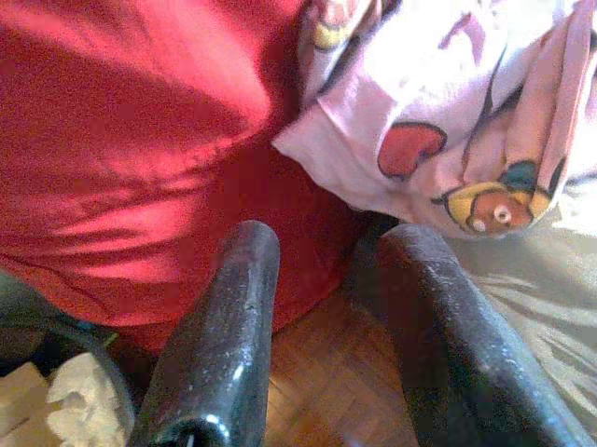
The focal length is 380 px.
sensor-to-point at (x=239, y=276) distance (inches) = 2.8
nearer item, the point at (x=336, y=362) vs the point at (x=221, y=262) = point at (x=221, y=262)
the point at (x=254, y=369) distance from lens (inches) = 2.3
